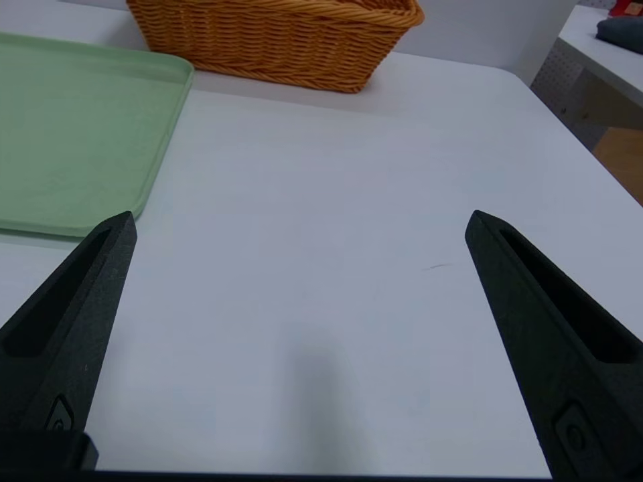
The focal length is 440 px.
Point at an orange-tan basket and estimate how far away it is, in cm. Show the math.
Location: (313, 44)
Edges: (149, 46), (394, 46)
Apparent span = 394 − 149 = 245 px
True span ≈ 24.1 cm
Distance from the camera = focal length × true span ÷ apparent span = 440 × 24.1 ÷ 245 = 43.3 cm
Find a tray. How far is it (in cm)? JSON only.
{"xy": [1, 129], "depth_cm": 32.3}
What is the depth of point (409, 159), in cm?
37.3
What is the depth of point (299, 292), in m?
0.246
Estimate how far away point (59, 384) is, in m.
0.074
